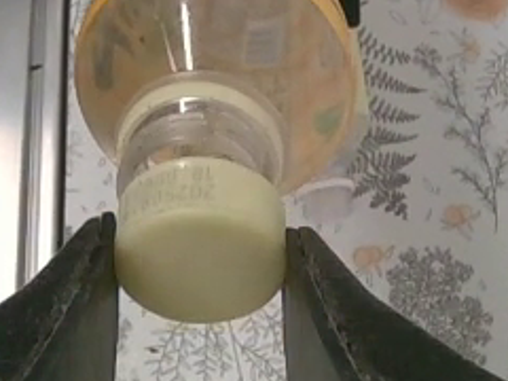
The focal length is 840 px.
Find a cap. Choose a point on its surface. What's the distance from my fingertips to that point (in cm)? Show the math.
Where the fingertips would meet: pixel (203, 243), depth: about 14.9 cm
Cap: pixel (200, 261), depth: about 12.3 cm
Forward = object depth - fingertip depth = 12.3 - 14.9 = -2.6 cm
Right of the fingertips: about 0.0 cm
Down from the fingertips: about -0.1 cm
Total distance = sqrt(forward^2 + right^2 + down^2) = sqrt((-2.6)^2 + 0.0^2 + (-0.1)^2) = 2.6 cm
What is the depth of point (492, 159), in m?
0.486
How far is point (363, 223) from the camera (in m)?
0.464
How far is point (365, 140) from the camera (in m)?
0.484
